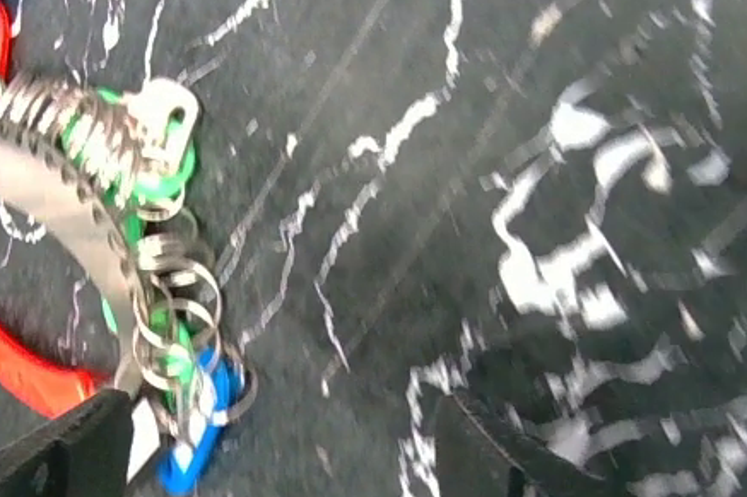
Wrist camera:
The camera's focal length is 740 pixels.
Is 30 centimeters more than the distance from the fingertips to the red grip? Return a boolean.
True
